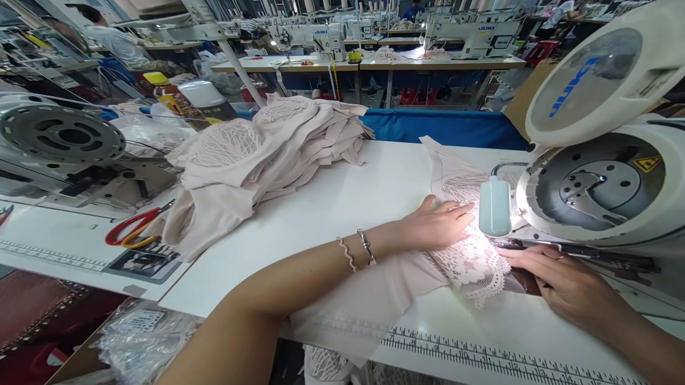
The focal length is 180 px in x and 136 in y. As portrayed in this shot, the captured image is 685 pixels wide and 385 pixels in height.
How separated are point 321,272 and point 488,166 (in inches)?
17.58

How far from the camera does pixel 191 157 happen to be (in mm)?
325

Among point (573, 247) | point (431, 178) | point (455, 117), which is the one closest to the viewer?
point (573, 247)

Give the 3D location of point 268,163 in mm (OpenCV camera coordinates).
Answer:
(-117, -63, 302)

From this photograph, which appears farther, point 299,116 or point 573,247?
point 299,116

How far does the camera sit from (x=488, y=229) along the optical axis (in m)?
0.168

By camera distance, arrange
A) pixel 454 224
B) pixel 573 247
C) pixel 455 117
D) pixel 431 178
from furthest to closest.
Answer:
pixel 455 117 → pixel 431 178 → pixel 454 224 → pixel 573 247

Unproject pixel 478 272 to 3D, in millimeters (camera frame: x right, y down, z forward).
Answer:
(180, 140, 214)

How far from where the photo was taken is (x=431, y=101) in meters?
1.912

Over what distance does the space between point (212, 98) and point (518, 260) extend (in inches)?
25.38

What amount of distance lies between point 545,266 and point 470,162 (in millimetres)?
302

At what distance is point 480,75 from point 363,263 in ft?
6.744

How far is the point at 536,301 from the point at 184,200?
583mm

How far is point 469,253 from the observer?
0.251 metres

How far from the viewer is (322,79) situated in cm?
144.8

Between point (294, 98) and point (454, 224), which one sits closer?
point (454, 224)

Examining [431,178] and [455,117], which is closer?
[431,178]

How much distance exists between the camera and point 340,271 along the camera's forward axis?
21.8 centimetres

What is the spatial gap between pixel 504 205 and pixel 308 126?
339 millimetres

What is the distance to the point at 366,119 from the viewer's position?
691mm

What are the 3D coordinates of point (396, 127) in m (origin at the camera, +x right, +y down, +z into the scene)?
(0.219, -0.347, 0.681)

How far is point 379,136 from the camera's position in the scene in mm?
714

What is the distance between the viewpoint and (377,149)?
46.8 centimetres
